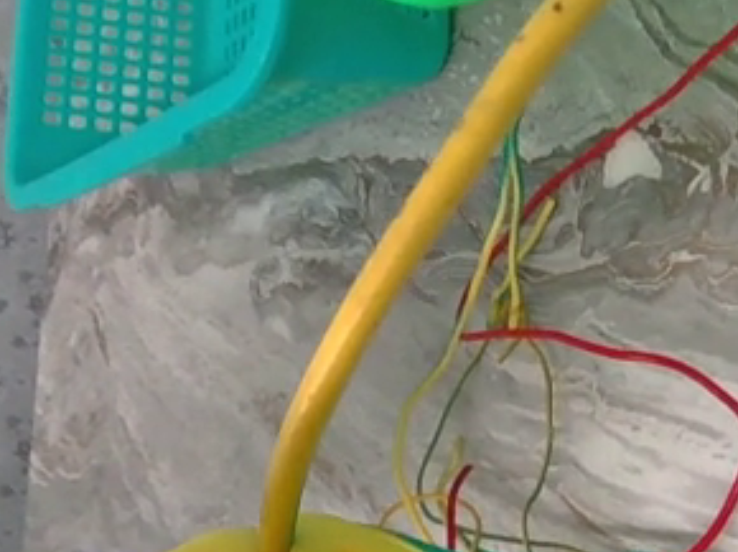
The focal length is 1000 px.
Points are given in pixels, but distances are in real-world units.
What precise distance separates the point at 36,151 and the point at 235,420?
17.1 centimetres

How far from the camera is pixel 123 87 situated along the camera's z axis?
52.1 cm

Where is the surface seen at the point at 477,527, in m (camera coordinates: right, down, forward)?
(0.036, 0.087, 0.357)

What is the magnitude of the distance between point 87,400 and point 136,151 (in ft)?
1.036

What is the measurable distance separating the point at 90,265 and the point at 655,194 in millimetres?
445

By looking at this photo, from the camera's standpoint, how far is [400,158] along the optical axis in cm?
41.0

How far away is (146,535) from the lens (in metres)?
0.552

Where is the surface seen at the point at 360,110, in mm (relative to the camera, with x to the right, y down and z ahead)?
(-4, -73, 437)

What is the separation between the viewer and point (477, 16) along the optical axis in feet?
1.254

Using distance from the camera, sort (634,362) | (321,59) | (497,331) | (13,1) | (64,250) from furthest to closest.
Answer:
(13,1), (64,250), (497,331), (321,59), (634,362)

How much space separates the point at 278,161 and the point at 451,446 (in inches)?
7.06

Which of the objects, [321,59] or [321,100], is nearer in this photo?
[321,59]

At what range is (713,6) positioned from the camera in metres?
0.302

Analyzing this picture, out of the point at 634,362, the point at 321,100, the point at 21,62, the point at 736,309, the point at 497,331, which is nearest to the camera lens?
the point at 736,309

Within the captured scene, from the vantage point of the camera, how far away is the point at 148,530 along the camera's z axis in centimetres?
55.0

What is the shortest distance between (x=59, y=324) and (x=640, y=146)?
0.487 meters

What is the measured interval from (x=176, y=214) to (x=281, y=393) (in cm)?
15.5

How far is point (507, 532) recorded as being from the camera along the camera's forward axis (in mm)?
346

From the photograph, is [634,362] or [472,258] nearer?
[634,362]

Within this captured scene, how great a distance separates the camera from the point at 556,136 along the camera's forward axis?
34.6cm

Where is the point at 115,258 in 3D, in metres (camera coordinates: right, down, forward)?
(-0.163, -0.011, 0.627)

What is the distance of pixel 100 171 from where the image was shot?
395 mm
